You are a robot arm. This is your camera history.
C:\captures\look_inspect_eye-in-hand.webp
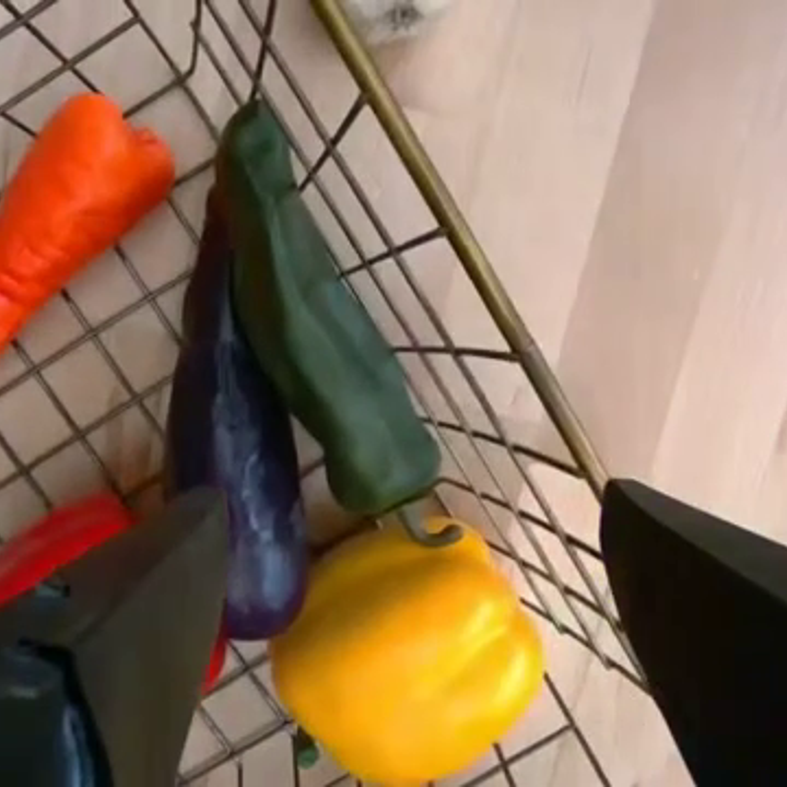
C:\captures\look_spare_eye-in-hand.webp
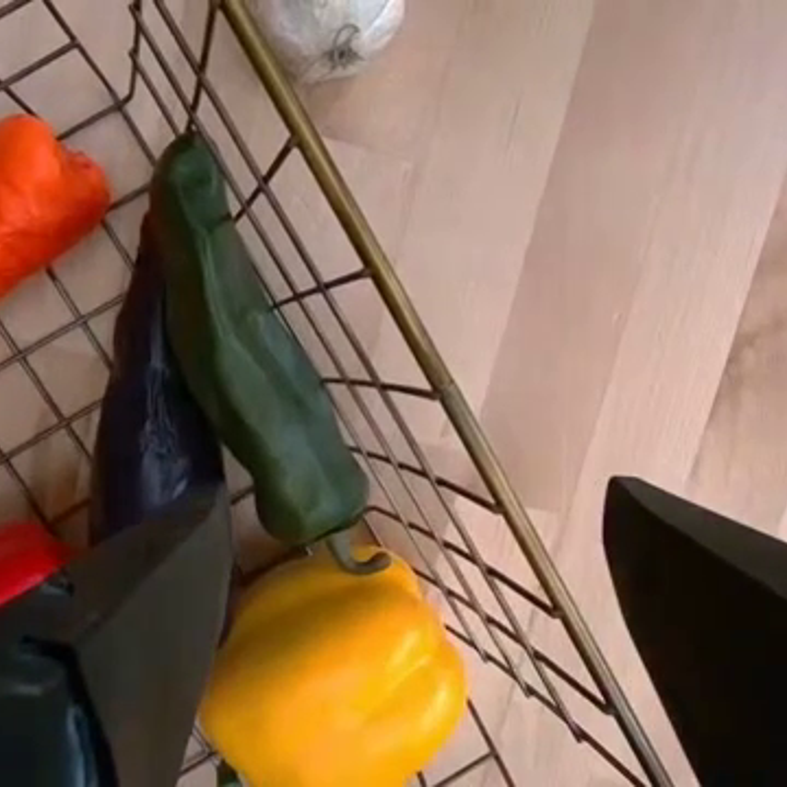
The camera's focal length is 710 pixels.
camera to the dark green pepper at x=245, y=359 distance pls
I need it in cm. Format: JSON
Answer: {"answer_cm": 20.0}
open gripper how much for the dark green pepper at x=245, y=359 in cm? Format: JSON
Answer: {"answer_cm": 3.3}
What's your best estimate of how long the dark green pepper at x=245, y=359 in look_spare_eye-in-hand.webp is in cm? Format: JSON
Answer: {"answer_cm": 11.4}
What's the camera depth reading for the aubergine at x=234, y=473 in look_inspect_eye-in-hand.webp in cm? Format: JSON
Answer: {"answer_cm": 20.4}
